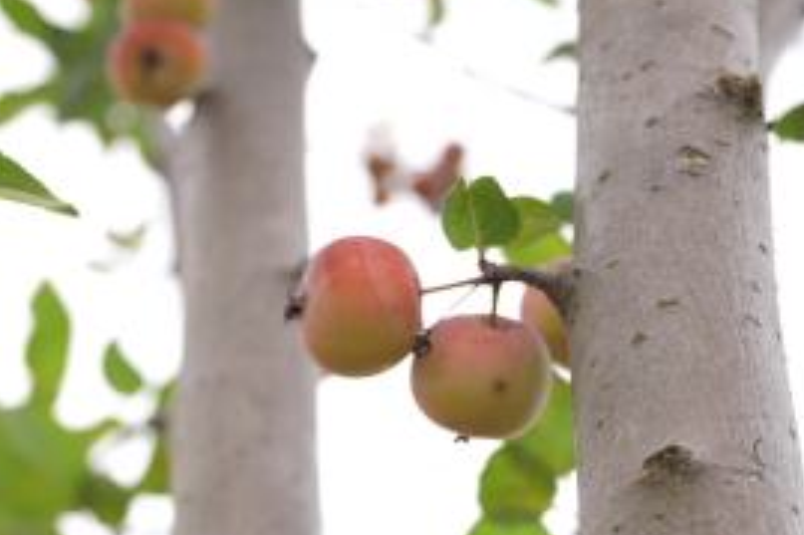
**Question:** Tell me the width of the green unripe fruit seen at <482, 375> in the real world. [centimeters] Leave out the unit.
**Answer:** 3.1

**Question:** How far does the green unripe fruit seen at <482, 375> lie from the point of view of this shot, in centimeters? Leave out the unit.
**Answer:** 57.1

